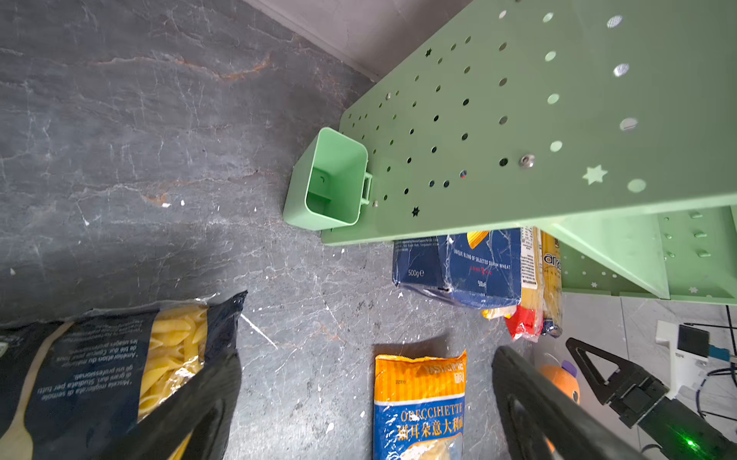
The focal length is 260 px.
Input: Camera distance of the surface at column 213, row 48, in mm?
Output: 313 mm.
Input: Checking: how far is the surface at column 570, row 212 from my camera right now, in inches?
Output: 5.3 in.
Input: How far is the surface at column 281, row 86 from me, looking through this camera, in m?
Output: 0.359 m.
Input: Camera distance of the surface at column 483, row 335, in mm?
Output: 569 mm.
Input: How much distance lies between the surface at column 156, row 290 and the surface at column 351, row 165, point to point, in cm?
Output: 23.6 cm.
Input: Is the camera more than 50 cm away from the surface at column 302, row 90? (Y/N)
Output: N.
